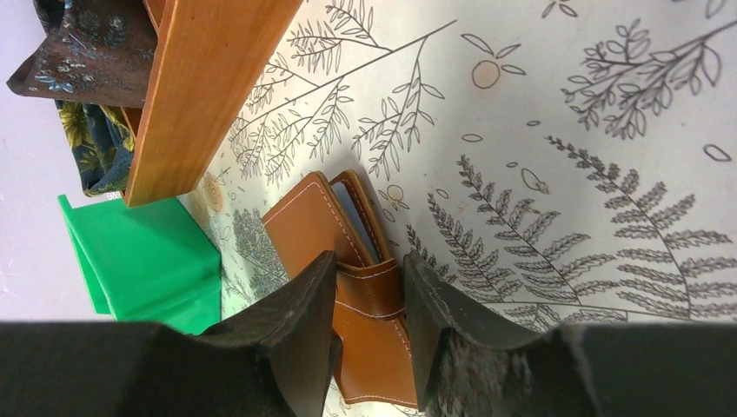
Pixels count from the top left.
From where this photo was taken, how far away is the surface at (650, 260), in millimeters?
93 mm
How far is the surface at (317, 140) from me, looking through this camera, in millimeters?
171 mm
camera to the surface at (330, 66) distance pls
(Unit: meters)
0.151 m
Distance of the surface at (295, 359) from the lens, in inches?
2.9 in
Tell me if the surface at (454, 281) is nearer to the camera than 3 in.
no
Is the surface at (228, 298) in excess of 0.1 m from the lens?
yes
